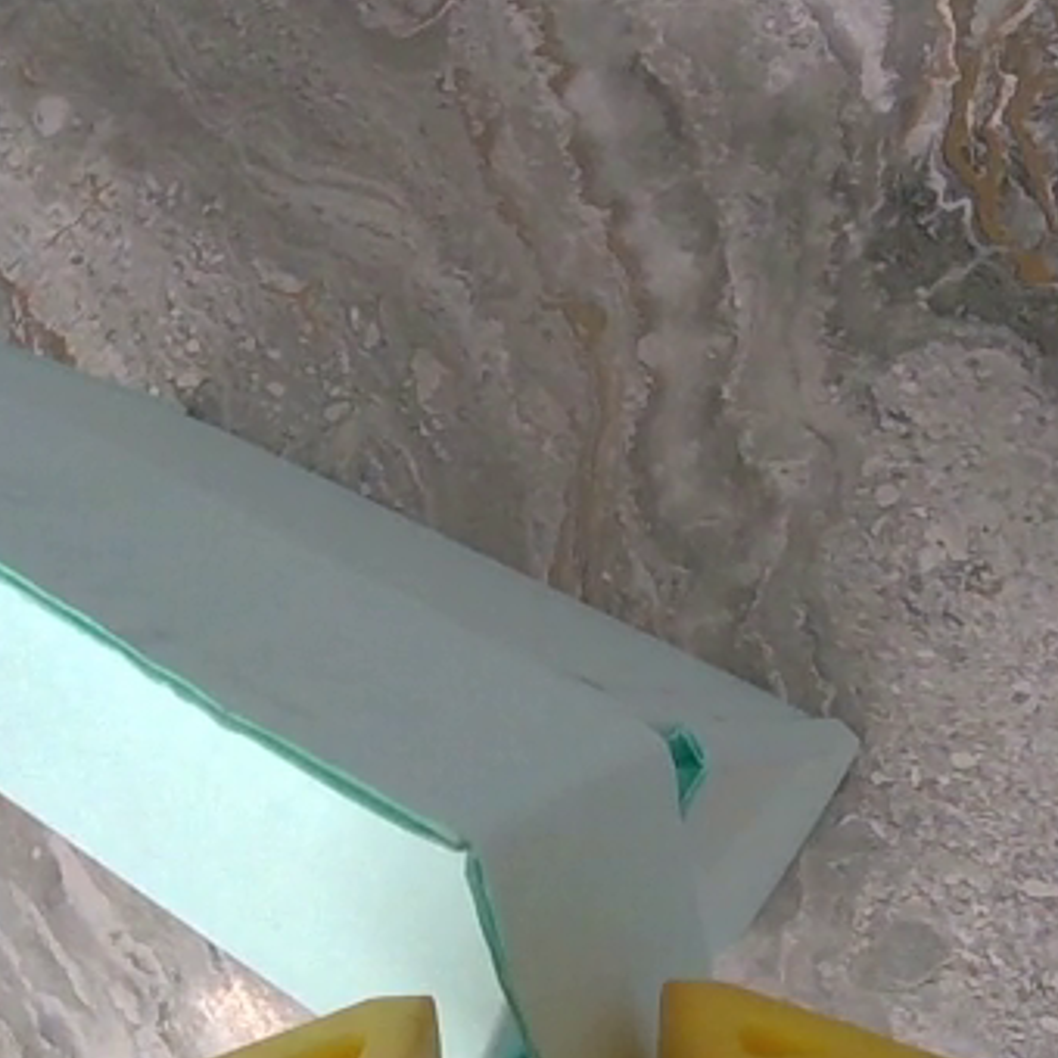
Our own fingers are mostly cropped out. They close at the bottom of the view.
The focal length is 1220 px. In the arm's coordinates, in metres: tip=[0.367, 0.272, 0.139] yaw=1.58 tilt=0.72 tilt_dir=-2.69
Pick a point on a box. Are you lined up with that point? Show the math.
Box: at (160, 586)
Going straight down, the gripper lands at: (550, 1046)
Error right in the image ≈ -0.036 m
Error up in the image ≈ 0.038 m
Image right, in the arm's axes = (cos(yaw), sin(yaw)) = (cos(1.58), sin(1.58)) = (-0.009, 1.000)
Image up, in the arm's axes = (-sin(yaw), cos(yaw)) = (-1.000, -0.009)
Move = error right × image right + error up × image up = -0.036 × (-0.009, 1.000) + 0.038 × (-1.000, -0.009) = (-0.038, -0.036) m
New position = tip + move = (0.367, 0.272) + (-0.038, -0.036) = (0.329, 0.236) m
Length of the move = √((-0.038)² + (-0.036)²) = 0.052 m
Lined up (within 0.02 m)? 0.052 ≥ 0.02, so no
